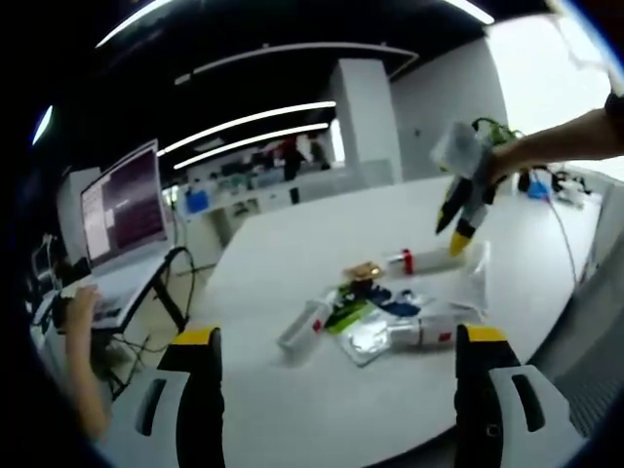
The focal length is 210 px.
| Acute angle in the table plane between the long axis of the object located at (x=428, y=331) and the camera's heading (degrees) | 67 |
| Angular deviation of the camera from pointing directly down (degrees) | 71 |
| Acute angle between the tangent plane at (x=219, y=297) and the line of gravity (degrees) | 90 |
